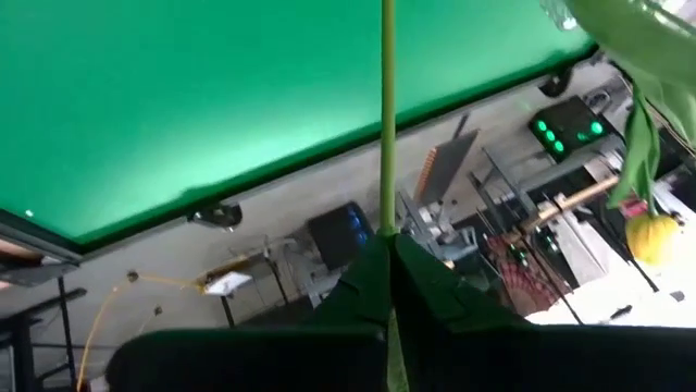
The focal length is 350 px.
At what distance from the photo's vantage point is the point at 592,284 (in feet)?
11.041

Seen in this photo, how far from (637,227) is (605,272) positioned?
3717 millimetres

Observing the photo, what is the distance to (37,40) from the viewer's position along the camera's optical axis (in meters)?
0.239

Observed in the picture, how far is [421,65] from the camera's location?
450 millimetres

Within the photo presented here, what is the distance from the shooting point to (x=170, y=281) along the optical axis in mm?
2702

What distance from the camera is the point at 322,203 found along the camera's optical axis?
105.81 inches

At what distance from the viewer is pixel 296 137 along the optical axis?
467 mm

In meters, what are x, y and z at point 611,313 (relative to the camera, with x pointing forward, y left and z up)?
(3.260, -2.464, -1.100)

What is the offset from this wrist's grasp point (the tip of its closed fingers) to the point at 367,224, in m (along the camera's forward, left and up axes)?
(2.801, -0.157, -0.229)

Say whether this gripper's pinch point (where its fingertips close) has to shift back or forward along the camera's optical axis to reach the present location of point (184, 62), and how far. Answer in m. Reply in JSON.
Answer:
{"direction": "forward", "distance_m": 0.191}

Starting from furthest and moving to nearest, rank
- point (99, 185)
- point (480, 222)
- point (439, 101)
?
point (480, 222), point (439, 101), point (99, 185)

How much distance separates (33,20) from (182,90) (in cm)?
11.1

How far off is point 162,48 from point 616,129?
382.2 cm

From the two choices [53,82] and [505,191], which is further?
[505,191]

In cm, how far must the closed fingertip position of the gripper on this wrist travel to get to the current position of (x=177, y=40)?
26.7

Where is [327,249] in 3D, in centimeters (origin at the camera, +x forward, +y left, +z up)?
(280.1, 14.7, -43.5)

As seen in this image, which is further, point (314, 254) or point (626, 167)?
point (314, 254)

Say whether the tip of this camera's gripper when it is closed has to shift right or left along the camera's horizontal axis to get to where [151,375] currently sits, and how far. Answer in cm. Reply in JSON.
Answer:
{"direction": "left", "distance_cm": 3.0}

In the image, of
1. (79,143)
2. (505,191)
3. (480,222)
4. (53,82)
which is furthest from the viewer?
(480,222)

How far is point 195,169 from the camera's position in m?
0.427

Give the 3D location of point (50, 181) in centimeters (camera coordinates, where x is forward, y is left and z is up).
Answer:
(34.6, 29.1, 1.3)

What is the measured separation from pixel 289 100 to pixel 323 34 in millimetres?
87

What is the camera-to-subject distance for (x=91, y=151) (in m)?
0.337

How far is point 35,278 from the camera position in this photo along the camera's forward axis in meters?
0.441

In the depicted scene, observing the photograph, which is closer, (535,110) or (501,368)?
(501,368)

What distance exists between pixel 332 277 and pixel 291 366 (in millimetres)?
2861

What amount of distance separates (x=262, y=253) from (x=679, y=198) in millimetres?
3668
